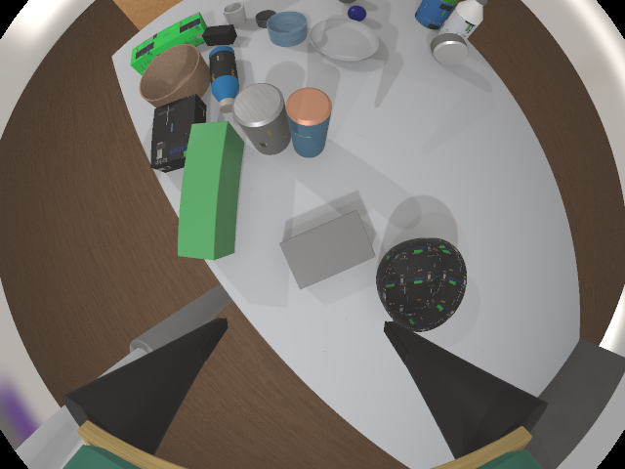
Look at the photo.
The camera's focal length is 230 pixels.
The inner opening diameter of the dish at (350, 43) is 0.138 meters.
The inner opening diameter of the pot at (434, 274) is 0.142 meters.
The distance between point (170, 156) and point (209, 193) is 0.128 meters.
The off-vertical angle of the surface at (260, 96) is 90°.
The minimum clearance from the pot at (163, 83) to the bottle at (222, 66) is 0.007 meters.
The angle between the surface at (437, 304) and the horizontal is 81°.
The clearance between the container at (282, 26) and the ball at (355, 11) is 0.103 meters.
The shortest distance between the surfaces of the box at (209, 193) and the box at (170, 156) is 0.009 meters.
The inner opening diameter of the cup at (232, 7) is 0.039 meters.
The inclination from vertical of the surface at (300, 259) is 90°.
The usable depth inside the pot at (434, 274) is 0.070 meters.
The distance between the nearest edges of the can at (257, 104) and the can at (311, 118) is 0.005 meters.
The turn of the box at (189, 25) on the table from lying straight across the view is 18°.
